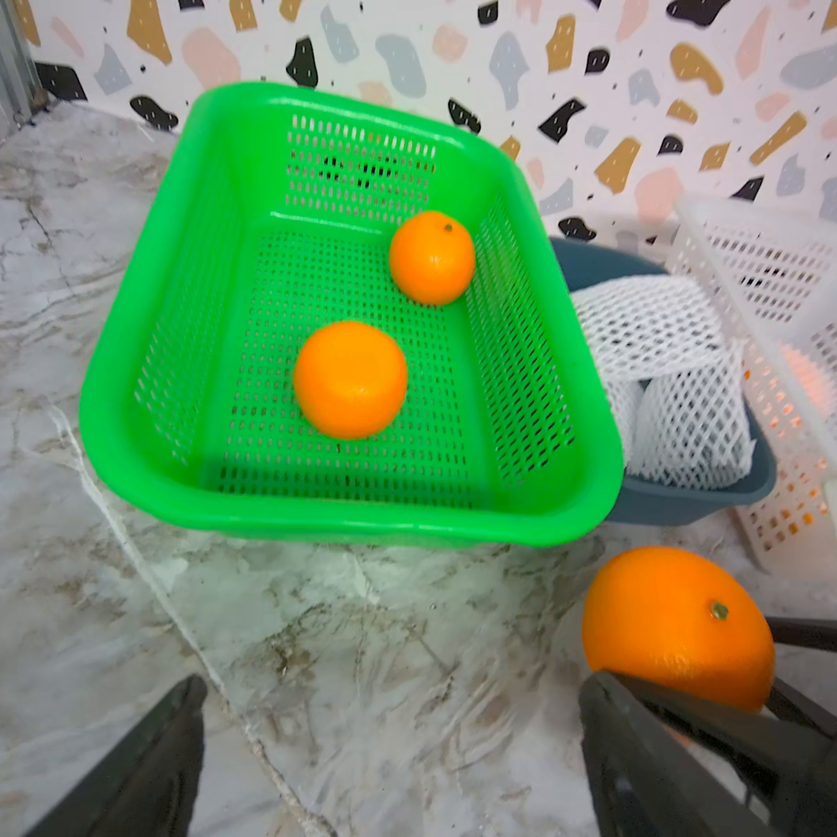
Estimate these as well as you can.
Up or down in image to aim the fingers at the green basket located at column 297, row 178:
Up
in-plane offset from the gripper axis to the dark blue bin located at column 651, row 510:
Right by 16.8cm, then down by 8.8cm
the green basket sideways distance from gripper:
Left by 8.1cm
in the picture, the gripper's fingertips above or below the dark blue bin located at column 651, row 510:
Below
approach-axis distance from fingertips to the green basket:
40.0cm
